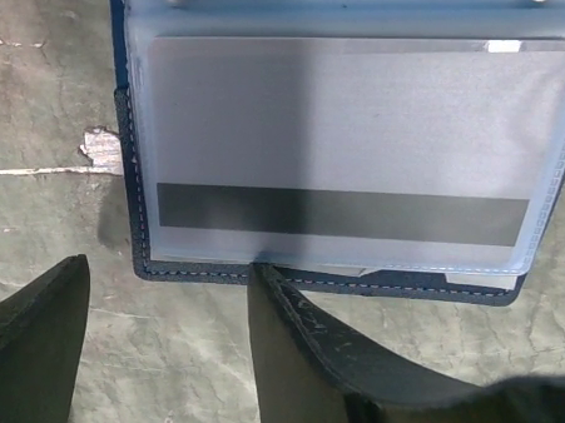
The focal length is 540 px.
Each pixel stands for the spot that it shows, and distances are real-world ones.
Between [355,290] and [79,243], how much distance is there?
8.0cm

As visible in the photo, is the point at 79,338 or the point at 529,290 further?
the point at 529,290

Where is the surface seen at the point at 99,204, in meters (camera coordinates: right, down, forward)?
(-0.051, -0.002, 0.146)

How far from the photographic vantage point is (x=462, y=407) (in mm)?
41

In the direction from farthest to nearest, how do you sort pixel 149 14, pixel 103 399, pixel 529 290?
pixel 103 399
pixel 529 290
pixel 149 14

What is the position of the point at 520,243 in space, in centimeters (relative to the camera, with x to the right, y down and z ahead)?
(5.5, 0.7, 13.8)

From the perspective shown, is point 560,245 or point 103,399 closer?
point 560,245

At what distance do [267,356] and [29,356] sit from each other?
4.5 cm

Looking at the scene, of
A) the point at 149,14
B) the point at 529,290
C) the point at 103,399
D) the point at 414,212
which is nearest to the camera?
the point at 149,14

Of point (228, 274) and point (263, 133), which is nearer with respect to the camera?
point (263, 133)

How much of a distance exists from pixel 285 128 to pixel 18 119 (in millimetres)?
71

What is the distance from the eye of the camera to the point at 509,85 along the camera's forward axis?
0.119 metres

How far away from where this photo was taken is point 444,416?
0.043m

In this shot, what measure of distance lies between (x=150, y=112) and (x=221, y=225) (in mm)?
34

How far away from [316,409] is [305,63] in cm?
7.4

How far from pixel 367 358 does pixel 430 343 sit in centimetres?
9.0

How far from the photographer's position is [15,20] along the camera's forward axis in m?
0.121

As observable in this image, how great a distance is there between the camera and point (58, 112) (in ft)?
0.436

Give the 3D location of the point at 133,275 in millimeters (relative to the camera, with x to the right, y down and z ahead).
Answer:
(-45, 20, 158)

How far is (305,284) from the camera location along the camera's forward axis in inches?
5.96

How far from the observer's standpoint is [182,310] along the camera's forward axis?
0.165 metres

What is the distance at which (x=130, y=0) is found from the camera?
0.113 metres

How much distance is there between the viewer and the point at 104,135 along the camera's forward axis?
13.6 cm
